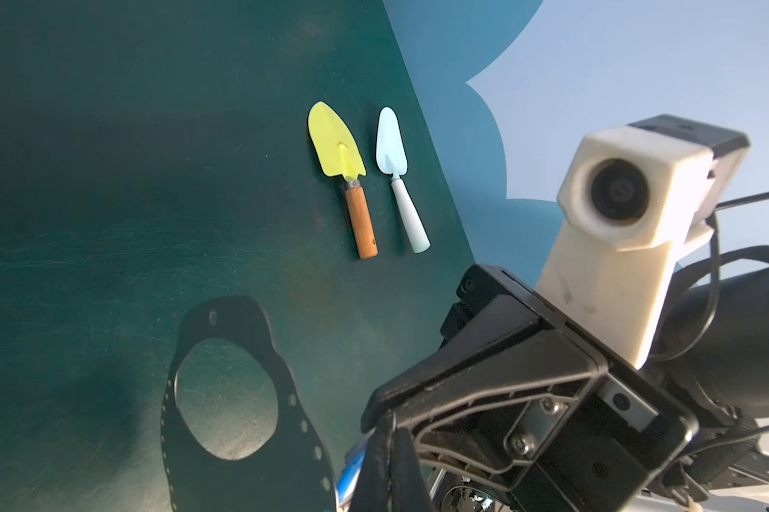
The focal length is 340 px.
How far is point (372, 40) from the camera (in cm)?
53.7
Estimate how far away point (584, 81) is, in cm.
52.3
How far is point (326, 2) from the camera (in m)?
0.465
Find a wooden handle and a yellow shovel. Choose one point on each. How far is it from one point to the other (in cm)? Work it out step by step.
Wooden handle: pixel (352, 193), depth ≈ 39.9 cm
Yellow shovel: pixel (336, 147), depth ≈ 40.5 cm
Offset in the image plane ≈ 5.6 cm
Depth offset = 40.5 − 39.9 = 0.6 cm
Straight-line distance = √(offset in the image plane² + depth offset²) = √(5.6² + 0.6²) = 5.6 cm
